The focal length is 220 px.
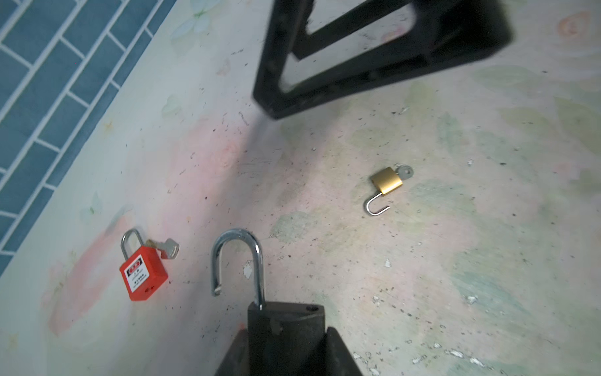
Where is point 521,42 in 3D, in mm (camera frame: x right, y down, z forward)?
(213, -130, 247)

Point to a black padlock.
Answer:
(282, 319)

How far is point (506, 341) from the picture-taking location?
16.2 cm

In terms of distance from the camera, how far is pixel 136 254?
0.805 feet

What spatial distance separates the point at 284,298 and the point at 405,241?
122 mm

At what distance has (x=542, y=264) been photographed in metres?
0.175

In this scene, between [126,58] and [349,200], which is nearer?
[349,200]

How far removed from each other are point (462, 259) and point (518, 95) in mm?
155

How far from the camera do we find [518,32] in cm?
25.2

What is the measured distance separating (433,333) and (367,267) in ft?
0.211

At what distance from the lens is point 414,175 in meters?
0.223

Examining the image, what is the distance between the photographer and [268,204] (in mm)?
249

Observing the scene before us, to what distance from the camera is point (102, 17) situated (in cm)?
39.7

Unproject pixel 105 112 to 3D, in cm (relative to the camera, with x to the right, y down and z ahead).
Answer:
(-36.3, -13.0, 40.2)

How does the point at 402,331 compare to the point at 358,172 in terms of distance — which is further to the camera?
the point at 358,172

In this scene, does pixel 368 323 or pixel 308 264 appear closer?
pixel 368 323

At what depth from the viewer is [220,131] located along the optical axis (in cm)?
30.9

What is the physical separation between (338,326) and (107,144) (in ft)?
1.465

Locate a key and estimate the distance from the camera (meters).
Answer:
(406, 172), 0.225 meters
